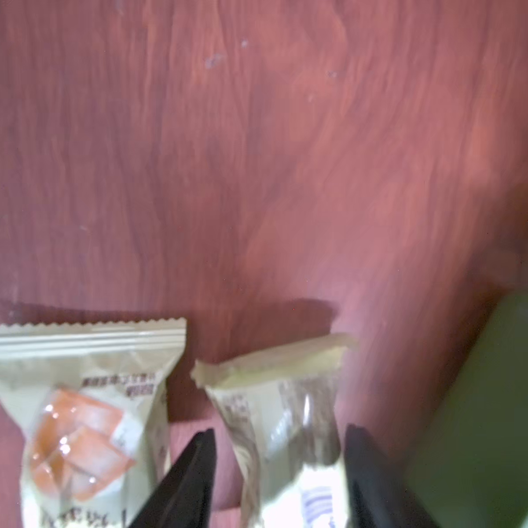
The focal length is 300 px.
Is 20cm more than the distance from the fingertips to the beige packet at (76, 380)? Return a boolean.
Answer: true
